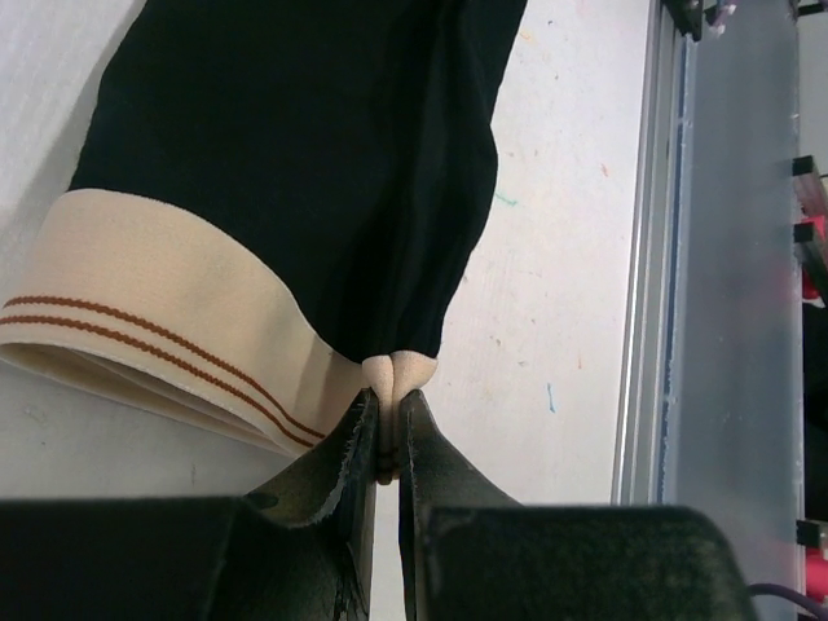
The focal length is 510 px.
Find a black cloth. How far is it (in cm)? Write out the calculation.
Location: (320, 128)
Edge pixels: (91, 123), (493, 190)
Span in pixels = √((493 − 91)² + (190 − 123)²) = 408 px
Physical span ≈ 12.6 cm
Depth = focal length × physical span ÷ span in pixels = 510 × 12.6 ÷ 408 = 15.8 cm
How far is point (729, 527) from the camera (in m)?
0.453
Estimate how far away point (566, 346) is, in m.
0.282
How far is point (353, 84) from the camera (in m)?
0.169
